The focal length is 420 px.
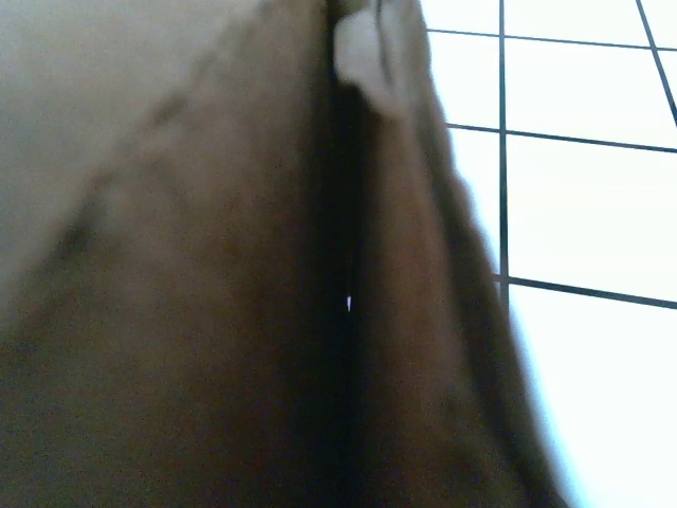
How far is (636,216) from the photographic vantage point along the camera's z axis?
20.7 centimetres

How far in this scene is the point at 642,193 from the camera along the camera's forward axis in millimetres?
215

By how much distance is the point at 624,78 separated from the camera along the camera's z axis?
0.868 ft

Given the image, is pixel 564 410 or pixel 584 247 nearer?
pixel 564 410

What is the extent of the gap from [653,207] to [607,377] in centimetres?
10.0

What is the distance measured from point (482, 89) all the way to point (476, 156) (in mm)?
60

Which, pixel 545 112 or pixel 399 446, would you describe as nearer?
pixel 399 446

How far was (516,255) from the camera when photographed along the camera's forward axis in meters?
0.20

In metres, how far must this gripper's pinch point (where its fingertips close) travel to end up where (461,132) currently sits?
0.20

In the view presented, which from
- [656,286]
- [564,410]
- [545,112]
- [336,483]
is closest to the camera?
[336,483]

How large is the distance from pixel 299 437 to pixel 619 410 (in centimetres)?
14.7

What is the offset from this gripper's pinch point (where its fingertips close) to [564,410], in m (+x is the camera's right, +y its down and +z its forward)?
(0.085, 0.024, 0.067)

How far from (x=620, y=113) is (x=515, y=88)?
0.06m

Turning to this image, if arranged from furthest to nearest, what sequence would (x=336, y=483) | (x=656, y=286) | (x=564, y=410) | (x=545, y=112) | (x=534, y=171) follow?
1. (x=545, y=112)
2. (x=534, y=171)
3. (x=656, y=286)
4. (x=564, y=410)
5. (x=336, y=483)

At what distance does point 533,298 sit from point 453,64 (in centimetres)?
17.6

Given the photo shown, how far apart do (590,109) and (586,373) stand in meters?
0.17

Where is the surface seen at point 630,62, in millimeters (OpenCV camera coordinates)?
(193, -129, 273)

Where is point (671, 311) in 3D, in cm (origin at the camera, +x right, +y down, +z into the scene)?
(14.5, 2.3, 18.0)

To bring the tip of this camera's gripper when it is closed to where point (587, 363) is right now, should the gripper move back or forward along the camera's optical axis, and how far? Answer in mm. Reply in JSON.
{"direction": "forward", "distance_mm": 76}

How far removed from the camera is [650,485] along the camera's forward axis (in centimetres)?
14.6

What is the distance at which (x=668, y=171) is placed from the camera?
222mm

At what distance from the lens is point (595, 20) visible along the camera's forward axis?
11.83 inches

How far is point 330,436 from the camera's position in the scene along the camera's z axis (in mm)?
69

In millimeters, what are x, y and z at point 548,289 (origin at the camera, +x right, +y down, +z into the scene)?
(95, 14, 188)

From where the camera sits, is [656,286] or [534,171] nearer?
[656,286]

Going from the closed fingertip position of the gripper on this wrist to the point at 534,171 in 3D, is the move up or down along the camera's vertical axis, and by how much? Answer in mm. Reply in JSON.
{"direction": "up", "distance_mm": 81}

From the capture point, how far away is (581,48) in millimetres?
283
